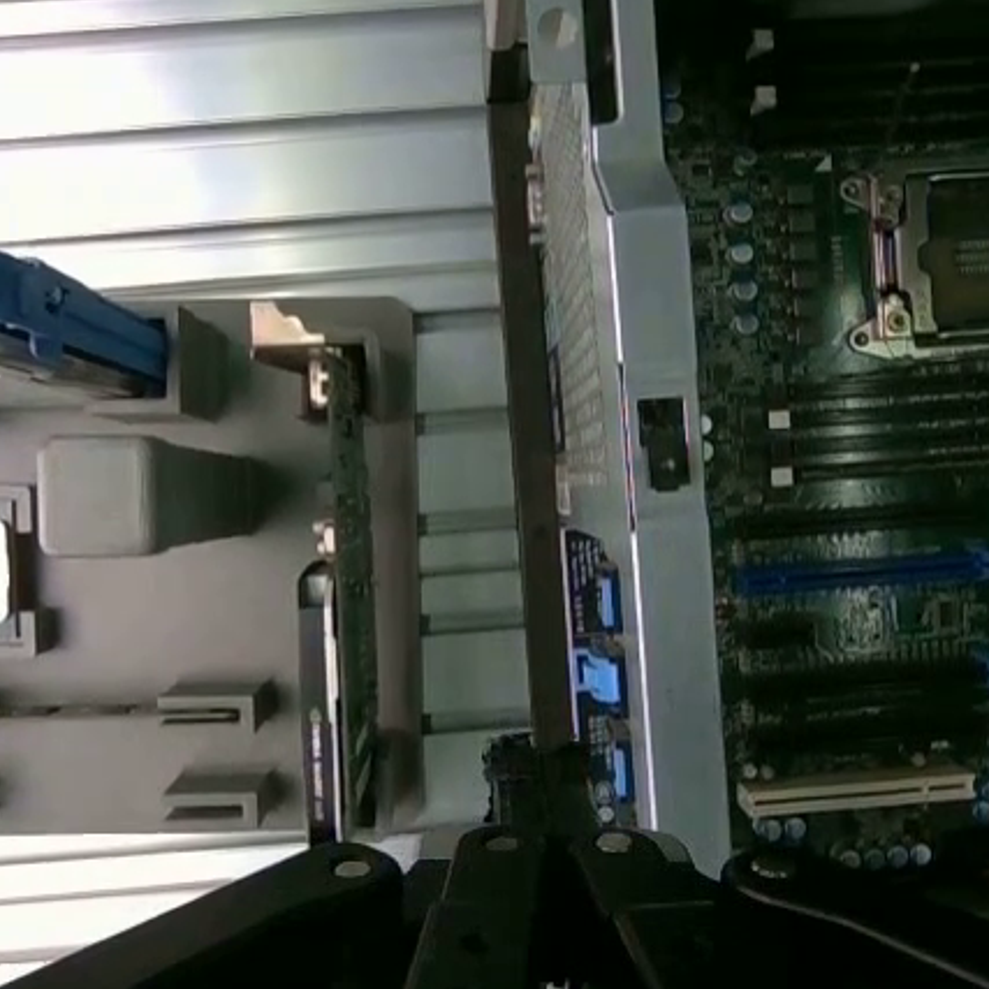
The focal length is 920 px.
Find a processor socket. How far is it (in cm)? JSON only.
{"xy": [983, 239], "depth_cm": 33.9}
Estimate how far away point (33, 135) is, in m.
0.358
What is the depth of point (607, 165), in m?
0.205
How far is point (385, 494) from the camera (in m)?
0.357
